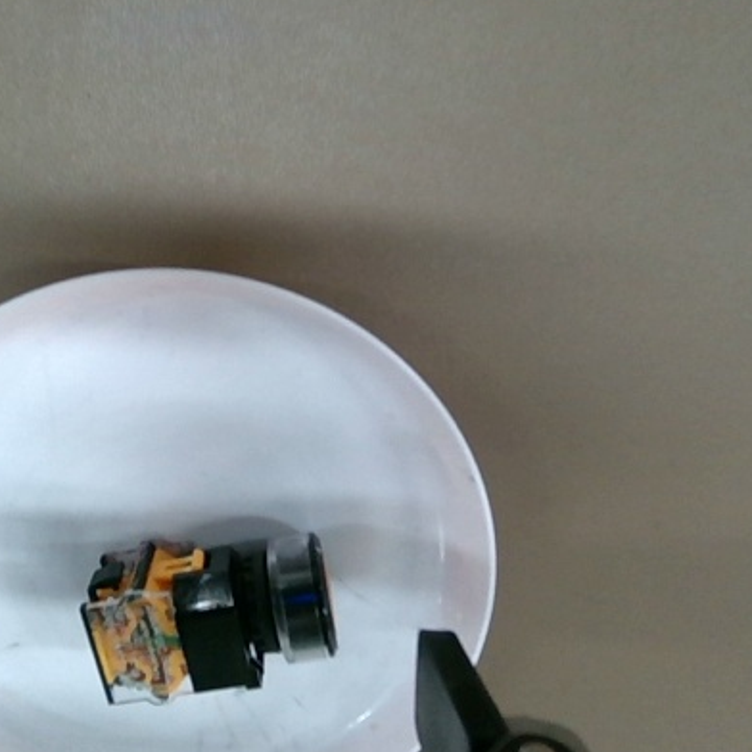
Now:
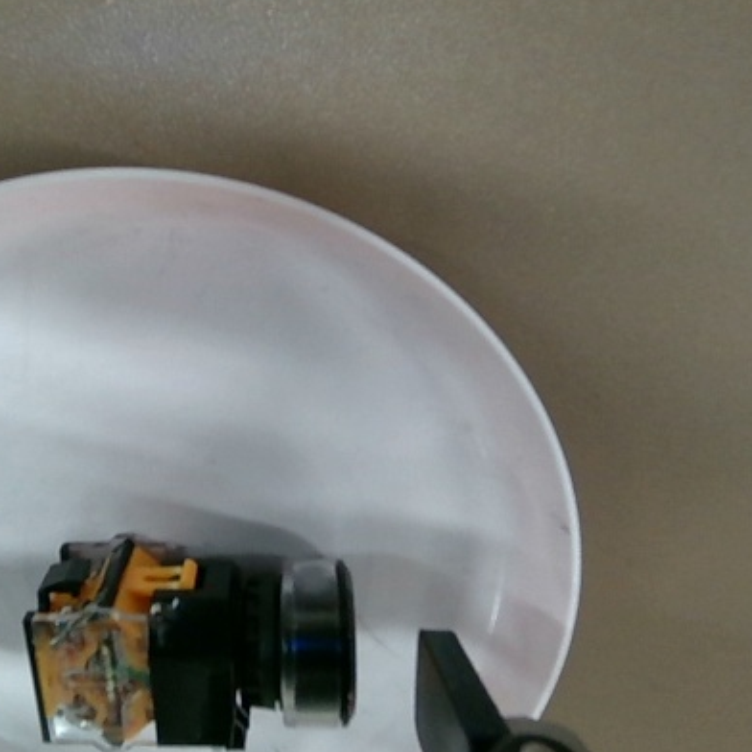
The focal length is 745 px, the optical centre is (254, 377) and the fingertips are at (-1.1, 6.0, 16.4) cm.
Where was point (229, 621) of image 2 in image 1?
[233, 589]
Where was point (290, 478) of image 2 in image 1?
[266, 478]
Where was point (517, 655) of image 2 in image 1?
[461, 595]
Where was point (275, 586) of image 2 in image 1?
[263, 558]
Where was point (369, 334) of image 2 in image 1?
[304, 361]
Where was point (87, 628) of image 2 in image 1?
[127, 608]
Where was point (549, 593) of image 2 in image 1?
[475, 540]
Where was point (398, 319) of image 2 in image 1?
[322, 347]
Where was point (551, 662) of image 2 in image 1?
[486, 595]
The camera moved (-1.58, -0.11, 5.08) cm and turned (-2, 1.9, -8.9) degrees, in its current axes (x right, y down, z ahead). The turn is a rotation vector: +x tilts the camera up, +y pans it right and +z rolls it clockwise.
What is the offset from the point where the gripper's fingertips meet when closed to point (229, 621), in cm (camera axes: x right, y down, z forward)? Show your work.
In image 1: (233, 589)
Lens distortion: small
Corrected for the turn = (233, 589) rotated by (2, -1.9, 8.9) degrees = (178, 554)
Disparity in y = 554 - 621 = -67 px
Pixels from centre = 554 - 377 = 177 px
Depth = (focal length · move down - pixels from centre · move ahead) / disparity = (745 · (-0.11) - 177 · 5.08) / (-67) = (-81.95 - 899.16) / (-67) = -981.11 / (-67) = 14.6 cm
Right of the camera = (x - centre x) · depth / focal length = (229 - 254) · 14.6 / 745 = -0.5 cm
Down from the camera = (y - centre y) · depth / focal length = (621 - 377) · 14.6 / 745 = 4.8 cm
From the fingertips = (right, down, depth) - fingertips = (-0.5, 4.8, 14.6) - (-1.1, 6.0, 16.4) = (0.6, -1.2, -1.8) cm
If I closed now, would that point be between the fingertips? maybe
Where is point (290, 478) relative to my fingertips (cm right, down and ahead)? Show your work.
In image 1: (266, 478)
Lens distortion: small
Corrected for the turn = (266, 478) rotated by (2, -1.9, 8.9) degrees = (228, 450)
Disparity in x = 228 - 290 = -62 px
Pixels from centre = 228 - 254 = -26 px
Depth = (focal length · move right - pixels from centre · move ahead) / disparity = (745 · (-1.58) - (-26) · 5.08) / (-62) = (-1177.1 - (-132.08)) / (-62) = -1045.02 / (-62) = 16.9 cm
Right of the camera = (x - centre x) · depth / focal length = (290 - 254) · 16.9 / 745 = 0.8 cm
Down from the camera = (y - centre y) · depth / focal length = (478 - 377) · 16.9 / 745 = 2.3 cm
From the fingertips = (right, down, depth) - fingertips = (0.8, 2.3, 16.9) - (-1.1, 6.0, 16.4) = (1.9, -3.7, 0.5) cm
If I closed now, would that point be between the fingertips? no
